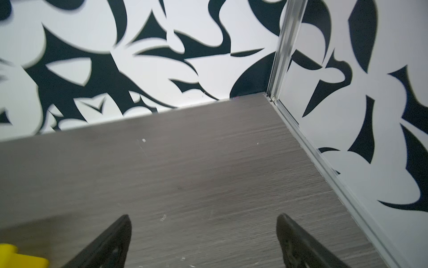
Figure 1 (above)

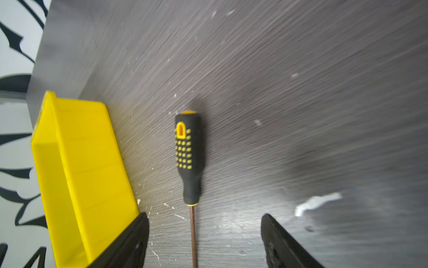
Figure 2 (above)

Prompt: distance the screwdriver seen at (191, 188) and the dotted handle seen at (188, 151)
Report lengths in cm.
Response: approx. 4.2 centimetres

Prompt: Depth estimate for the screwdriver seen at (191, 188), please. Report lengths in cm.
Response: approx. 15.9 centimetres

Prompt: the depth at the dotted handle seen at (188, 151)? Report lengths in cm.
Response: approx. 14.4 centimetres

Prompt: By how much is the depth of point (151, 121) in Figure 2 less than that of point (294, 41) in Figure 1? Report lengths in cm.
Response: 20.3 centimetres

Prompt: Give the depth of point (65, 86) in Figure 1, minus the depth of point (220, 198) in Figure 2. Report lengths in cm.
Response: 27.4 centimetres

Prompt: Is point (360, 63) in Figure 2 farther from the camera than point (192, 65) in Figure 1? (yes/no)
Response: no

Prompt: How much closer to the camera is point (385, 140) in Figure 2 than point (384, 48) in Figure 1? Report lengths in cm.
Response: 14.0 centimetres

